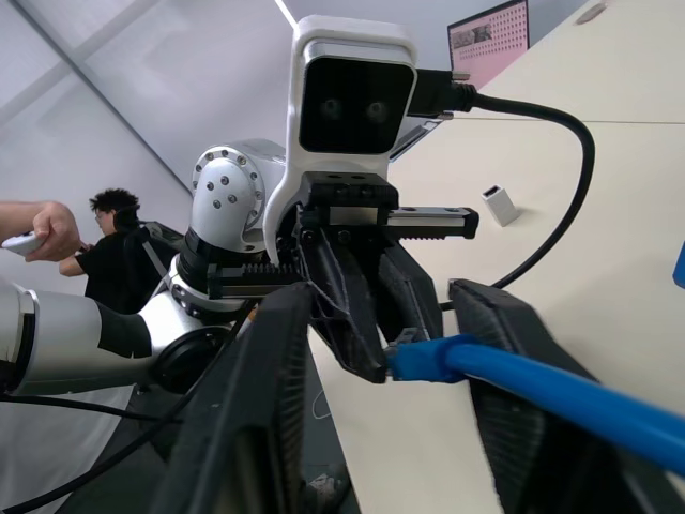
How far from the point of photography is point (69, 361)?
0.921ft

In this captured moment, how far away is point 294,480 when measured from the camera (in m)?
0.067

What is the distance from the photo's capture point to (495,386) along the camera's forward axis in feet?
0.236

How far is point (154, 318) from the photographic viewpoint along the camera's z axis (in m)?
0.331

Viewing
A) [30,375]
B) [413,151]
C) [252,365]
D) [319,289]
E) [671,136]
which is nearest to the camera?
[252,365]

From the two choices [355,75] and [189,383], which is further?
[189,383]

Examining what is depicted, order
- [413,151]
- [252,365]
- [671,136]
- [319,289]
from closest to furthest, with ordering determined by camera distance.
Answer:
1. [252,365]
2. [319,289]
3. [671,136]
4. [413,151]

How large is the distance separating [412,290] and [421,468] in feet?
0.625

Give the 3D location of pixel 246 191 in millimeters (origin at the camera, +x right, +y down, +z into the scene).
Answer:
(-54, -41, 256)

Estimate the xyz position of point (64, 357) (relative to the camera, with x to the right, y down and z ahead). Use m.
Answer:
(-0.180, 0.065, 0.278)

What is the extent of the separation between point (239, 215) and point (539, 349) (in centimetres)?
22.3

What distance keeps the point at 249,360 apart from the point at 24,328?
272 mm

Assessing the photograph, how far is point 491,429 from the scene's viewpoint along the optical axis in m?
0.075

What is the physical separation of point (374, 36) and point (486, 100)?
56mm

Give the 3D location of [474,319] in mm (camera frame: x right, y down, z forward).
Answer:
(26, 12, 81)

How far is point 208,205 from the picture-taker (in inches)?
10.43

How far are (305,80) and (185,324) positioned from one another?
0.239m

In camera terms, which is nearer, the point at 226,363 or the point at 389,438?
the point at 226,363

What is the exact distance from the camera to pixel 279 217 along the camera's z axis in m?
0.177

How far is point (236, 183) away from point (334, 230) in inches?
4.74

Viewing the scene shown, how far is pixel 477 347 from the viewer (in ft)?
0.231

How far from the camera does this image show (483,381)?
7.6 centimetres

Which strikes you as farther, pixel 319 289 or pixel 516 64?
pixel 516 64
